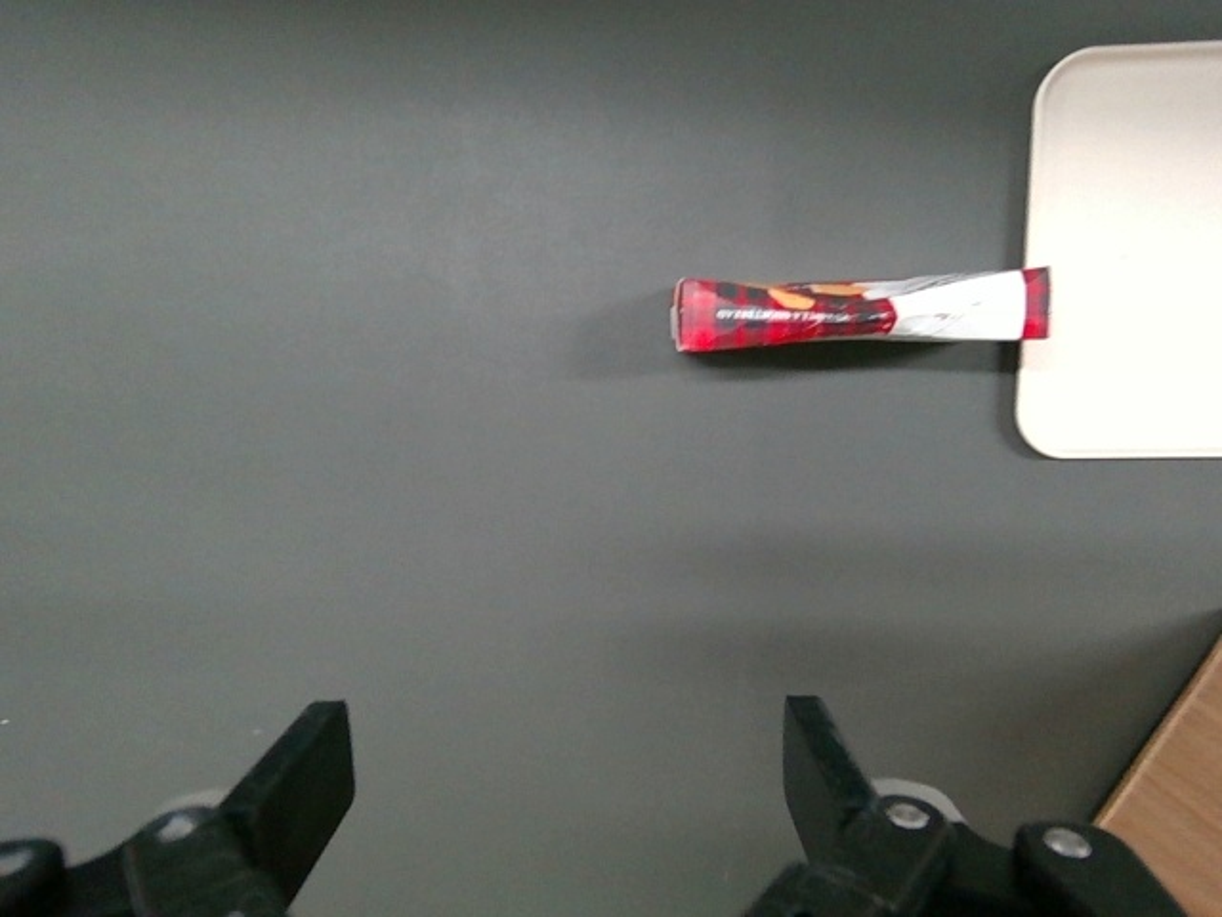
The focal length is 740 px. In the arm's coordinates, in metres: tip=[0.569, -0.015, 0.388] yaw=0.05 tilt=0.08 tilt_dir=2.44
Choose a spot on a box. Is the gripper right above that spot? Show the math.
Box: pixel (860, 312)
Going straight down, the gripper lands at: (627, 482)
Error right in the image ≈ 0.133 m
Error up in the image ≈ 0.108 m
Image right, in the arm's axes = (cos(yaw), sin(yaw)) = (cos(0.05), sin(0.05)) = (0.999, 0.050)
Image up, in the arm's axes = (-sin(yaw), cos(yaw)) = (-0.050, 0.999)
Move = error right * image right + error up * image up = 0.133 * (0.999, 0.050) + 0.108 * (-0.050, 0.999) = (0.127, 0.115) m
New position = tip + move = (0.569, -0.015) + (0.127, 0.115) = (0.696, 0.100) m
Distance to move = sqrt(0.127^2 + 0.115^2) = 0.171 m
Lined up (within 0.02 m)? 0.171 >= 0.02, so no
